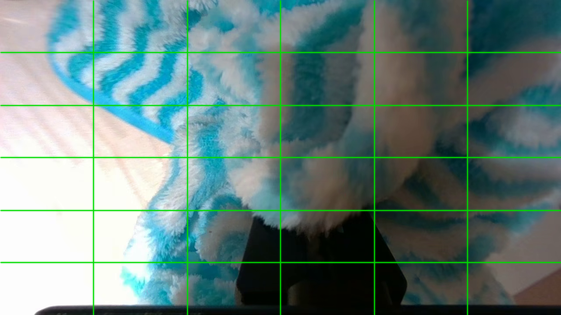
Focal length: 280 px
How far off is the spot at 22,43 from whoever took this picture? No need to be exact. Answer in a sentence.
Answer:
It's 16 centimeters away.
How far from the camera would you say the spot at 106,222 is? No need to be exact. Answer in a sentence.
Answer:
The depth is 16 centimeters.
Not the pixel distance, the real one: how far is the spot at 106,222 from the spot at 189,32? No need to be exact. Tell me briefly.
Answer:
About 12 centimeters.
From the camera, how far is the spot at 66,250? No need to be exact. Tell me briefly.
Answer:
About 16 centimeters from the camera.
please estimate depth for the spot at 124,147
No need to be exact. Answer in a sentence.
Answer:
It's about 16 centimeters away.
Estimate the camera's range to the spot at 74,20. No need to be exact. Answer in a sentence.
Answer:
It's roughly 15 centimeters from the lens.
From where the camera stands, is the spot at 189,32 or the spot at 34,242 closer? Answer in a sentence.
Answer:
The spot at 189,32 is in front.
